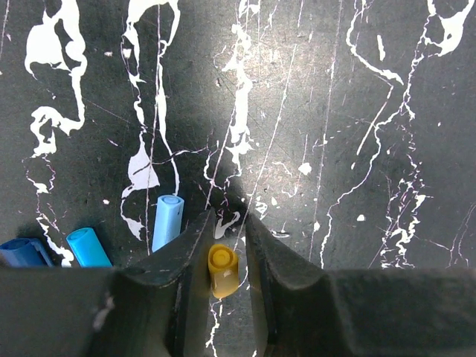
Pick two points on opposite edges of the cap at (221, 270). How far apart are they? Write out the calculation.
Real size ≈ 1.2 cm
Edges: (209, 271), (238, 270)
Apparent size = √((238 − 209)² + (271 − 270)²) = 29 px
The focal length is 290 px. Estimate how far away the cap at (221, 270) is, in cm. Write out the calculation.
Depth = focal length × real size ÷ apparent size = 290 × 1.2 ÷ 29 = 12.0 cm
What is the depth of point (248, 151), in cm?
14.0
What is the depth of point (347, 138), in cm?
14.6
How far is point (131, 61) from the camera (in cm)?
11.8
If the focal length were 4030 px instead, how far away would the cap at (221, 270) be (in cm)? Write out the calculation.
Depth = focal length × real size ÷ apparent size = 4030 × 1.2 ÷ 29 = 166.8 cm
